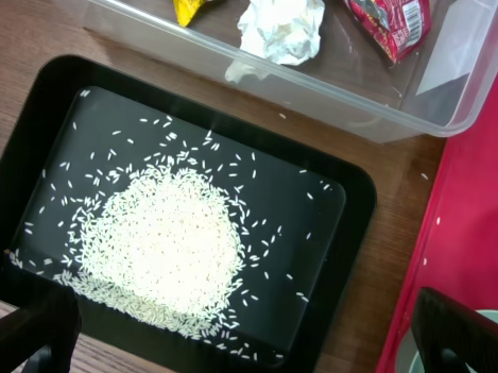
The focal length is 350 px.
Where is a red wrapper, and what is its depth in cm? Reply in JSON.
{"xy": [391, 12], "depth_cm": 25.3}
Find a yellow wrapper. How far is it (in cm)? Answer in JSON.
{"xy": [188, 7], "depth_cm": 28.5}
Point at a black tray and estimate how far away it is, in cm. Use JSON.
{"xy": [285, 328], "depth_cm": 28.4}
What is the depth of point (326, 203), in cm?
29.0
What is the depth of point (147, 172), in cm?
28.5
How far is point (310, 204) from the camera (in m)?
0.290
